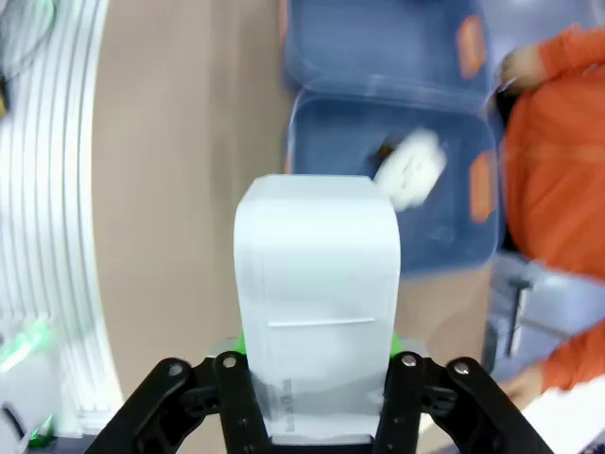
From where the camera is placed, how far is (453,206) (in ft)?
1.578

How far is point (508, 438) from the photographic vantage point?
0.214 ft

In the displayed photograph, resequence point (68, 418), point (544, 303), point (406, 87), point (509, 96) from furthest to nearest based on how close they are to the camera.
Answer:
point (544, 303) > point (509, 96) > point (68, 418) > point (406, 87)

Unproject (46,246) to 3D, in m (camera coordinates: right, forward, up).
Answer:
(-0.436, 0.471, -0.022)

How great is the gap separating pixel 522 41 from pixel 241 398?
95.12 inches

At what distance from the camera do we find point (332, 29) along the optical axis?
0.411 m

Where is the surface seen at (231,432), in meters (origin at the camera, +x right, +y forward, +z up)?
(-0.018, 0.073, -0.049)

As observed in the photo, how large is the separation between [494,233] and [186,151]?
409mm

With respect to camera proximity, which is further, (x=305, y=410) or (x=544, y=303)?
(x=544, y=303)

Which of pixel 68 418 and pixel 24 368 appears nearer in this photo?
pixel 24 368

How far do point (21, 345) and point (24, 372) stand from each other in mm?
57

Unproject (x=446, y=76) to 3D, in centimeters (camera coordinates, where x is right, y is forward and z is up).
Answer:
(22.0, 45.8, 24.1)

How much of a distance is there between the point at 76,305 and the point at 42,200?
0.626 ft

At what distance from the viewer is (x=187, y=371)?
0.096m

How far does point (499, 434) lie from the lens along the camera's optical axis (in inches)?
2.68

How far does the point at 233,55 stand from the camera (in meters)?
0.391

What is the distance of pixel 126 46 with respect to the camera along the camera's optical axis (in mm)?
354

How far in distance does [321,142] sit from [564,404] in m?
0.995

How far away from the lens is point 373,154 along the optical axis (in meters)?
0.443

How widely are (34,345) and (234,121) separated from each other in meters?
0.515

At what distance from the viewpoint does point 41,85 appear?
0.444 metres

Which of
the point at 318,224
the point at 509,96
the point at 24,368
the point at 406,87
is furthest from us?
the point at 509,96
